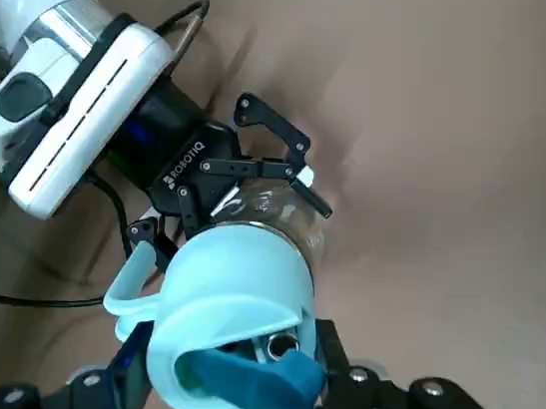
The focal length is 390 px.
Input: What's the camera depth reading for the jar at <287, 214> (centimeters)?
Output: 23.9 centimeters
Input: Distance, the light-blue lid at <229, 301> to the jar at <287, 214> (centimeters)?
Output: 12.2 centimeters
Input: Please report how much more distance separates the camera from pixel <453, 258> than from the light-blue lid at <229, 301>. Use centimeters.
Output: 19.3 centimeters
Input: Can you tell me whether pixel <244, 166> or pixel <530, 346> is closer to the camera?
Output: pixel <244, 166>
Input: Roughly how far is pixel <244, 166> from pixel <453, 258> in the actual scene (centimeters)?
Output: 18.6 centimeters
Input: Would pixel <501, 185> be farther from the viewpoint than pixel <6, 124>? (Y/N)
Output: Y
